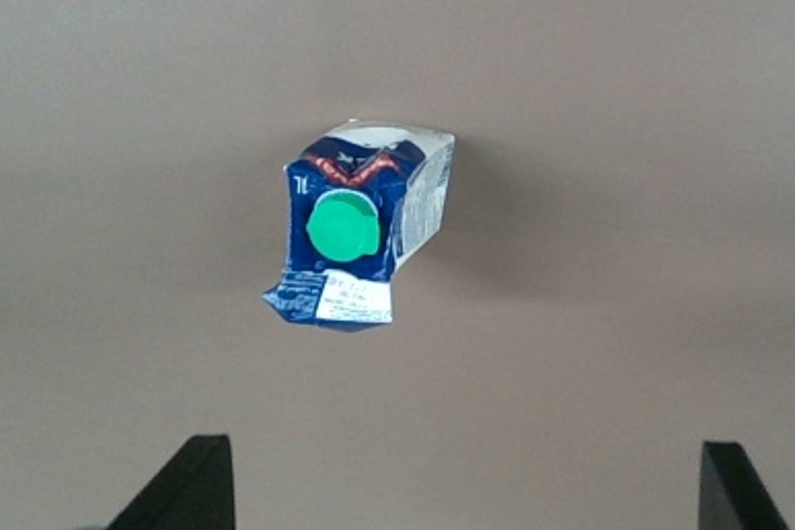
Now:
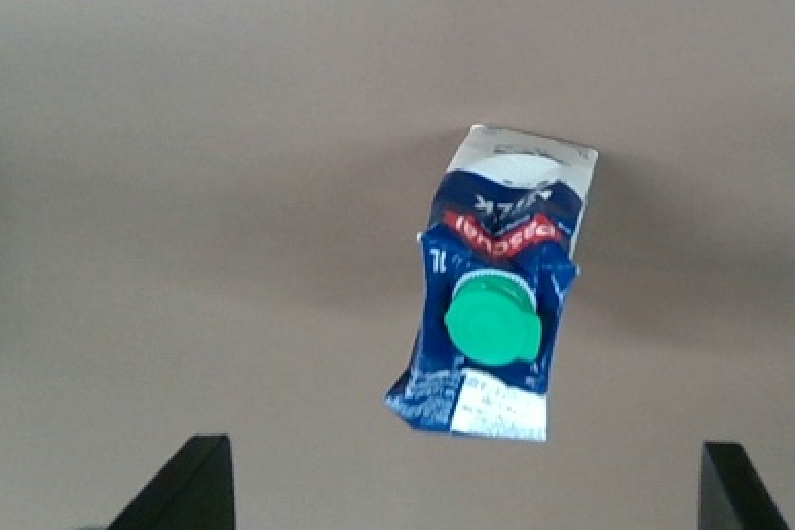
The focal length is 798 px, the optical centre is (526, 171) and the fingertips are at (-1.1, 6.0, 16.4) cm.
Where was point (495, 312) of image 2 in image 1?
[344, 218]
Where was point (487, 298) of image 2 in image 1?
[338, 207]
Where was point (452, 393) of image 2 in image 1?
[317, 291]
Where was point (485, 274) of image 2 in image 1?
[337, 192]
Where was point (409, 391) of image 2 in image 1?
[281, 286]
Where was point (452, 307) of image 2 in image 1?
[312, 217]
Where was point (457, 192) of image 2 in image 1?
[322, 149]
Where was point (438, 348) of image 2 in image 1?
[303, 252]
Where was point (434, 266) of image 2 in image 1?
[297, 188]
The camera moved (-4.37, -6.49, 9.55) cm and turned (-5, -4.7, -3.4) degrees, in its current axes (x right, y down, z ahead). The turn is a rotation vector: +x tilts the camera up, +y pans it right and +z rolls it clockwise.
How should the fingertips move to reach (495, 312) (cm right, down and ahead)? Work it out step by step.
Match in image 1: (344, 218)
Lens distortion: small
Corrected for the turn = (344, 218) rotated by (5, 4.7, 3.4) degrees = (411, 139)
Shift in y = 139 − 312 = -173 px
Pixels from centre = 139 − 171 = -32 px
Depth = (focal length × move down − pixels from centre × move ahead) ÷ shift = (798 × (-6.49) − (-32) × 9.55) ÷ (-173) = (-5179.02 − (-305.6)) ÷ (-173) = -4873.42 ÷ (-173) = 28.2 cm
Right of the camera = (x − centre x) × depth ÷ focal length = (495 − 526) × 28.2 ÷ 798 = -1.1 cm
Down from the camera = (y − centre y) × depth ÷ focal length = (312 − 171) × 28.2 ÷ 798 = 5.0 cm
From the fingertips = (right, down, depth) − fingertips = (-1.1, 5.0, 28.2) − (-1.1, 6.0, 16.4) = (0.0, -1.0, 11.8) cm
Would the fingertips close on that exact spot? no
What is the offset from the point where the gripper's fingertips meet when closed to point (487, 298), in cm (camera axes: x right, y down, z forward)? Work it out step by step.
Match in image 1: (338, 207)
Lens distortion: small
Corrected for the turn = (338, 207) rotated by (5, 4.7, 3.4) degrees = (406, 128)
Shift in y = 128 − 298 = -170 px
Pixels from centre = 128 − 171 = -43 px
Depth = (focal length × move down − pixels from centre × move ahead) ÷ shift = (798 × (-6.49) − (-43) × 9.55) ÷ (-170) = (-5179.02 − (-410.65)) ÷ (-170) = -4768.37 ÷ (-170) = 28.0 cm
Right of the camera = (x − centre x) × depth ÷ focal length = (487 − 526) × 28.0 ÷ 798 = -1.4 cm
Down from the camera = (y − centre y) × depth ÷ focal length = (298 − 171) × 28.0 ÷ 798 = 4.5 cm
From the fingertips = (right, down, depth) − fingertips = (-1.4, 4.5, 28.0) − (-1.1, 6.0, 16.4) = (-0.3, -1.5, 11.6) cm
Would the fingertips close on that exact spot? no
